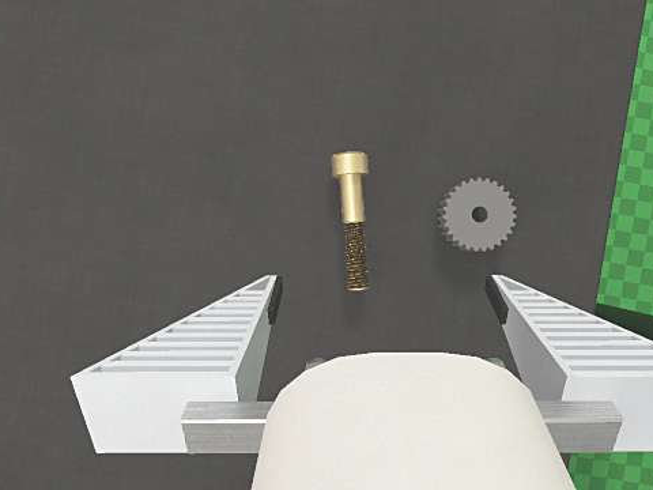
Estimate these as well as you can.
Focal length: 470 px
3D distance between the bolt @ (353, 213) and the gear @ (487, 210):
5.6cm
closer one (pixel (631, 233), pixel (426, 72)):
pixel (426, 72)
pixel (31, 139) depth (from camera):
21.6cm
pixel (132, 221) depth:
21.4cm
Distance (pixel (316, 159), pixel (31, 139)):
12.5cm
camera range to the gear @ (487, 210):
19.4cm
